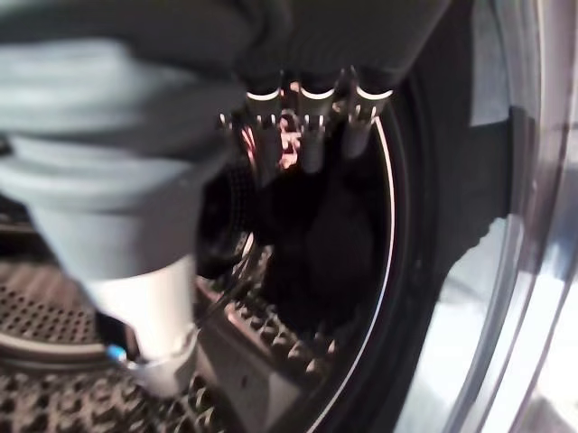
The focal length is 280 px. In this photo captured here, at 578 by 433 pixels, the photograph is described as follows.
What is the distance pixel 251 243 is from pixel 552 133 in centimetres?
48.6

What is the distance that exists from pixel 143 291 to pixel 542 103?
212mm

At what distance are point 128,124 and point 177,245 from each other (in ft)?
0.14

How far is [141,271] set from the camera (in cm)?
9.1

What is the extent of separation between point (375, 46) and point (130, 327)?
12.2cm

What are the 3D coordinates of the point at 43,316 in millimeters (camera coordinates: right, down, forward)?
(-320, 119, 394)

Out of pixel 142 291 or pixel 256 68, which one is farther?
pixel 142 291

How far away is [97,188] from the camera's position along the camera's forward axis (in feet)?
0.21

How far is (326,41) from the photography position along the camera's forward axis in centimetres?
6.9

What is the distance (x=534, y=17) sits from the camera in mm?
134

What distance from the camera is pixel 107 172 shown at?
0.06 meters

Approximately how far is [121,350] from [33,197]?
80 millimetres

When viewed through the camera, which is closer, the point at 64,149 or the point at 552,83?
the point at 64,149

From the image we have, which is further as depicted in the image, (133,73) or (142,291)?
(142,291)

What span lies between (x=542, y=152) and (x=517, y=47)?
57mm

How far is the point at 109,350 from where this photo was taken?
119 millimetres

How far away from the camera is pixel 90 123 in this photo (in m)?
0.05

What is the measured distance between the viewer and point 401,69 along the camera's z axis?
0.08 m

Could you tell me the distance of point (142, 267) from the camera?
0.09 metres

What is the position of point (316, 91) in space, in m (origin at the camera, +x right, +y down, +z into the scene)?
(0.016, -0.054, 0.111)

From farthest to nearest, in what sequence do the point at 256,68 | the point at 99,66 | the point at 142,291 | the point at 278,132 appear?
the point at 278,132, the point at 142,291, the point at 256,68, the point at 99,66

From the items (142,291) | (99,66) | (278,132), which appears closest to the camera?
(99,66)

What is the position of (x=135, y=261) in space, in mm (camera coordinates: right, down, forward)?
(-42, 9, 87)
